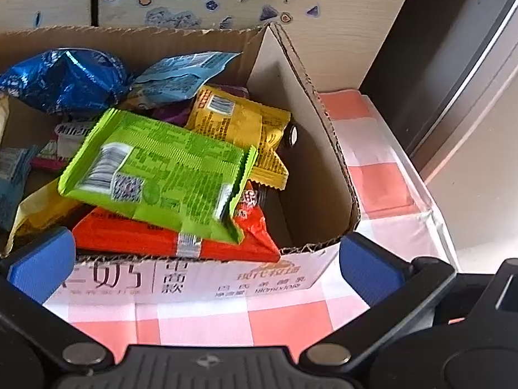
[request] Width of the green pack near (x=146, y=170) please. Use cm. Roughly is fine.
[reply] Measured across, the green pack near (x=146, y=170) comes to 8 cm.
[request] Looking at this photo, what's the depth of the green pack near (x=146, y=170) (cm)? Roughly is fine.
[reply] The green pack near (x=146, y=170) sits 18 cm from the camera.
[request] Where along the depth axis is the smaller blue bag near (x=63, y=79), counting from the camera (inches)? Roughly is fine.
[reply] Along the camera's viewing axis, the smaller blue bag near (x=63, y=79) is 10 in out.
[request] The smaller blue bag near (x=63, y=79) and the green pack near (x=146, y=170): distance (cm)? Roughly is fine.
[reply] As the crow flies, the smaller blue bag near (x=63, y=79) to the green pack near (x=146, y=170) is 12 cm.
